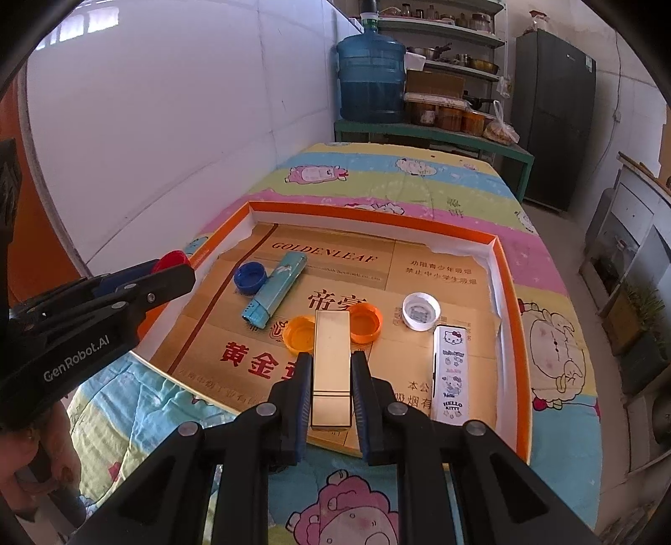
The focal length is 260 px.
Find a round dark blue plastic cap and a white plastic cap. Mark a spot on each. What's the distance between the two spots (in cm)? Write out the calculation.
Round dark blue plastic cap: at (250, 276), depth ≈ 22.9 cm
White plastic cap: at (420, 312), depth ≈ 19.6 cm
Offset across the image ≈ 14.9 cm
Depth offset = 22.9 - 19.6 = 3.3 cm
Distance = √(offset across the image² + depth offset²) = √(14.9² + 3.3²) = 15.3 cm
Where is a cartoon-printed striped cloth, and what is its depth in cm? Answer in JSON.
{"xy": [419, 184], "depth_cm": 40.6}
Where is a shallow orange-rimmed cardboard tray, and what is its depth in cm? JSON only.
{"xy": [509, 293], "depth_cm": 18.8}
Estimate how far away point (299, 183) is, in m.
0.420
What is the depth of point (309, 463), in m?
0.135
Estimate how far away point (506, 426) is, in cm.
13.0
